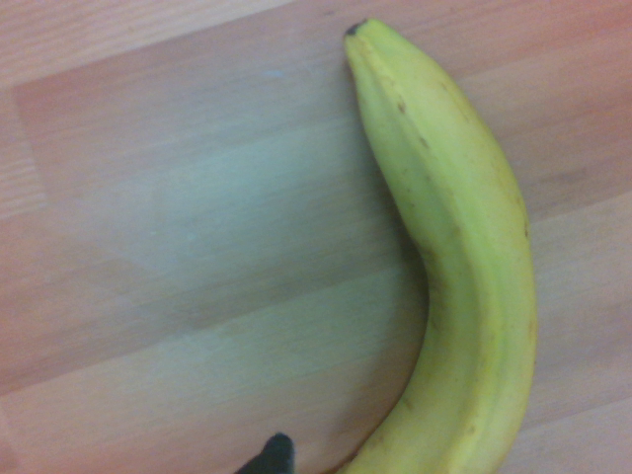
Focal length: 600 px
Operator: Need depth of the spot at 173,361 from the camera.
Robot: 176 mm
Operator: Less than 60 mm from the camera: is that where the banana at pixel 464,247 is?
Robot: No
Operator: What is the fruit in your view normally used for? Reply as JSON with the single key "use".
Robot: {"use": "eating"}
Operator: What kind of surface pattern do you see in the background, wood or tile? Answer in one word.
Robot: Wood
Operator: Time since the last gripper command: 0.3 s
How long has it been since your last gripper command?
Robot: 0.3 seconds
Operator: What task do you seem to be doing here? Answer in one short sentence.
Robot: I seem to be reaching for a banana, perhaps to pick it up.
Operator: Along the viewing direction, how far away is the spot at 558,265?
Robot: 180 mm
